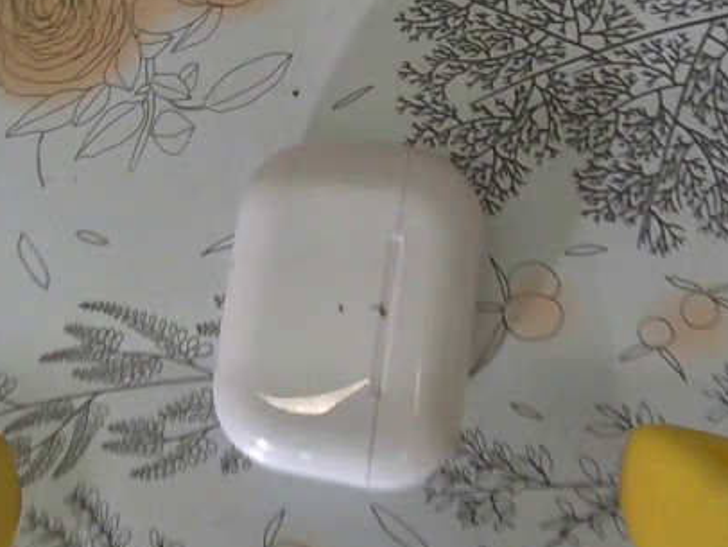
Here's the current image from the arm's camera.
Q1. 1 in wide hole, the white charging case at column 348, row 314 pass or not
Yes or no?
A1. No

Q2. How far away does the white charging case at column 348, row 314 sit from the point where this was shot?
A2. Approximately 11.7 cm

